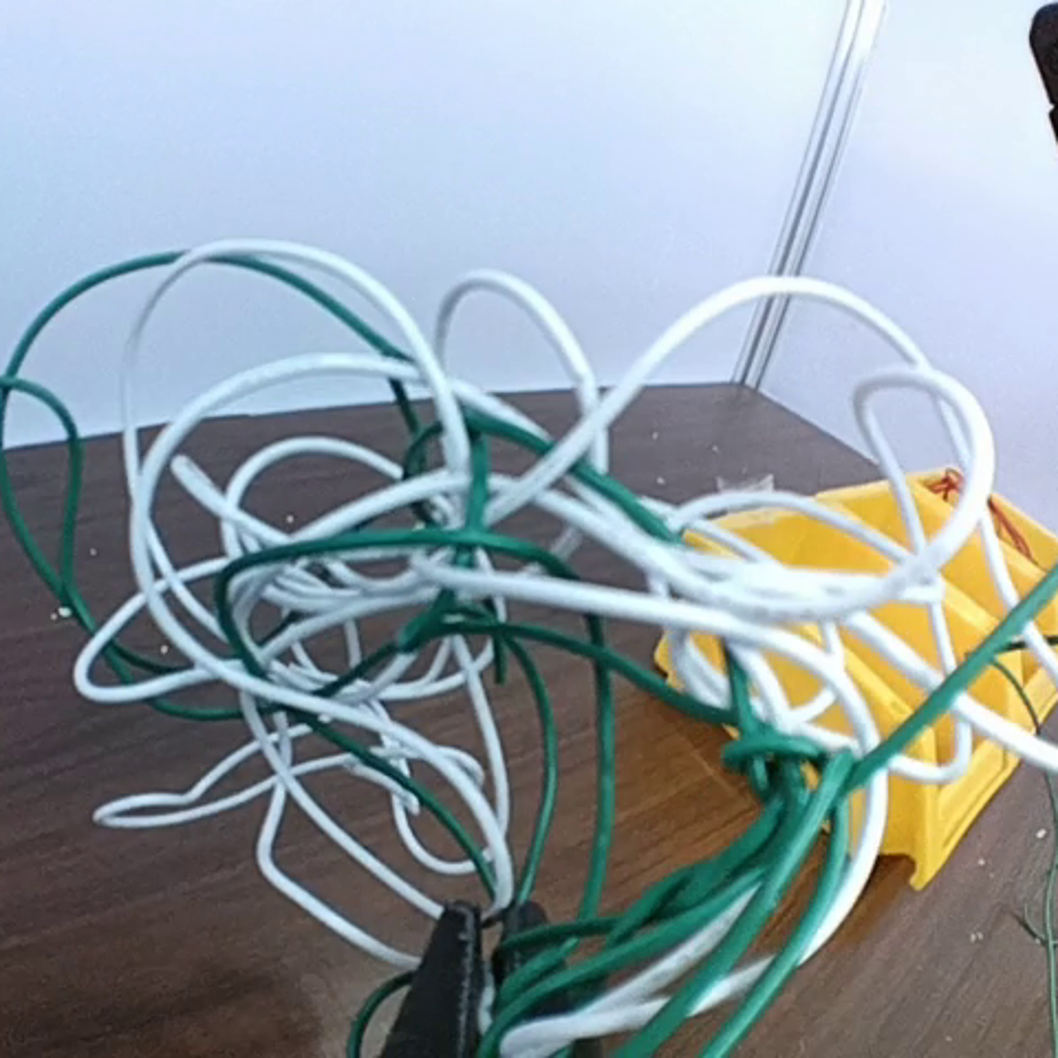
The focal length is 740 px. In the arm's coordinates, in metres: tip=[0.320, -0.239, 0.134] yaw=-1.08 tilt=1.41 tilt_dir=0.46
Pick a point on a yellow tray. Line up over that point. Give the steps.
Yellow tray: pixel (933, 816)
Where the gripper would land: below the image
Gap right in the image ≈ 0.192 m
Gap up in the image ≈ 0.096 m
Image right, in the arm's axes = (cos(yaw), sin(yaw)) = (cos(-1.08), sin(-1.08)) = (0.471, -0.882)
Image up, in the arm's axes = (-sin(yaw), cos(yaw)) = (0.882, 0.471)
Move = gap right × image right + gap up × image up = 0.192 × (0.471, -0.882) + 0.096 × (0.882, 0.471) = (0.175, -0.124) m
Goal = tip + move = (0.320, -0.239) + (0.175, -0.124) = (0.495, -0.363) m
Distance to move = √(0.175² + (-0.124)²) = 0.214 m
Already lined up (within 0.02 m)? 0.214 ≥ 0.02, so no
